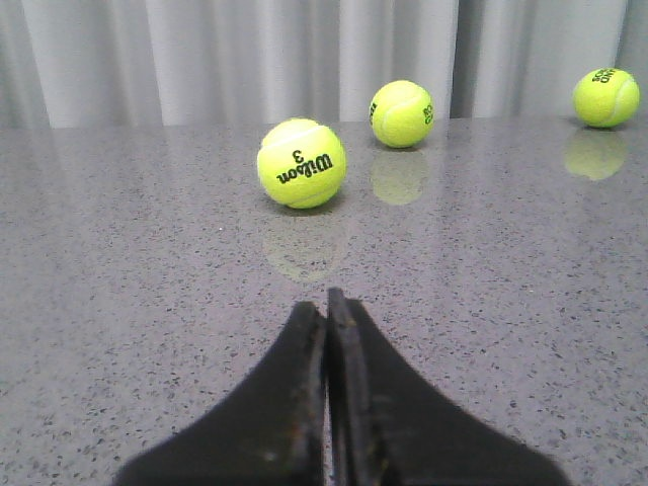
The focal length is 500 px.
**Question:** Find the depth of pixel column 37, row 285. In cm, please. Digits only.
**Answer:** 30.3

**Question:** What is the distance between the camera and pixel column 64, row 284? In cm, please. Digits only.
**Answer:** 30.3

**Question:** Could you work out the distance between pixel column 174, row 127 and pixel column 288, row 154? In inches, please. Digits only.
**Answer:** 14.1

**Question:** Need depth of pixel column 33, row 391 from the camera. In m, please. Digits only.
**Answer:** 0.220

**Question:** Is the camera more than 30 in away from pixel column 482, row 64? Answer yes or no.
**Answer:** no

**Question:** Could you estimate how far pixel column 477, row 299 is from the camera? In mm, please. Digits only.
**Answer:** 273

